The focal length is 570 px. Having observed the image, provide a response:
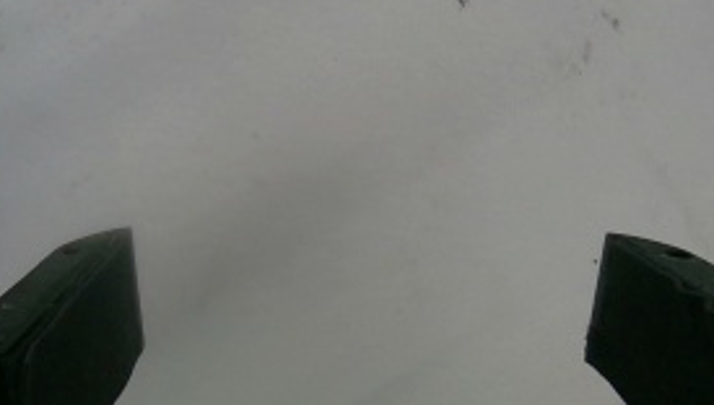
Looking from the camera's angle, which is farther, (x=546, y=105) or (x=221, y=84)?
(x=546, y=105)

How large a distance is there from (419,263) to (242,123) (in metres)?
0.074

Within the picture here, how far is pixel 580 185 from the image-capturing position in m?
0.198

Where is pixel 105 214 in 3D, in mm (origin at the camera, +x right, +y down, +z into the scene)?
(-78, 4, 169)

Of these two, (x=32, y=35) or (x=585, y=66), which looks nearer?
(x=32, y=35)

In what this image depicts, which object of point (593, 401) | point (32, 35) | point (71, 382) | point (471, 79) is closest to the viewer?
point (71, 382)

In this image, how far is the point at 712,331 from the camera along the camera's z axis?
0.074 metres

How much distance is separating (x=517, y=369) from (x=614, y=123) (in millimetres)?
90

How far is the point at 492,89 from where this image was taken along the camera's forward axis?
189 mm

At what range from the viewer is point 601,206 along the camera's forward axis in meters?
0.200

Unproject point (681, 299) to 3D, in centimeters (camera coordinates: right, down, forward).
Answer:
(4.3, 1.3, 7.9)

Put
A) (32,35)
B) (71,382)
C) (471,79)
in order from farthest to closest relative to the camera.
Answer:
1. (471,79)
2. (32,35)
3. (71,382)

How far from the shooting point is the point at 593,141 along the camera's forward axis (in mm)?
197

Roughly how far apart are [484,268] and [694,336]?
11.7 centimetres

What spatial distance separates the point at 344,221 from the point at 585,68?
9.5 cm

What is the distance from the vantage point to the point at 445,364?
0.195 metres

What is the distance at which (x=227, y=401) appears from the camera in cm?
18.2

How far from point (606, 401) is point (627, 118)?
100 millimetres

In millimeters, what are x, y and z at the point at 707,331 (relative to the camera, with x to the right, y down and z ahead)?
(44, 16, 75)

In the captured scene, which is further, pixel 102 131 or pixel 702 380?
pixel 102 131

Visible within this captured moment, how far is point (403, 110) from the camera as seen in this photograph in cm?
18.4

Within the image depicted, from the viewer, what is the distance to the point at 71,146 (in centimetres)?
16.5

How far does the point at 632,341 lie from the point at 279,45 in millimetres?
128
